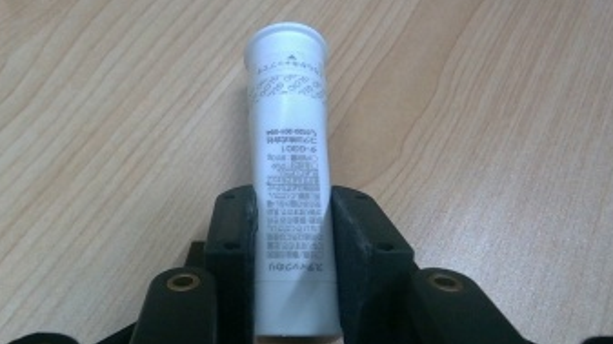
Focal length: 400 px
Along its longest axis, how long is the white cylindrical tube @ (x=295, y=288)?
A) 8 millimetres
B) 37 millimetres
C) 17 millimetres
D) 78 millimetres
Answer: D
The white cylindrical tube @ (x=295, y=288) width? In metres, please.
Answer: 0.018 metres.
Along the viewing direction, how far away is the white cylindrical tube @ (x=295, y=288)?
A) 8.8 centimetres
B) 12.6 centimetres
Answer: A
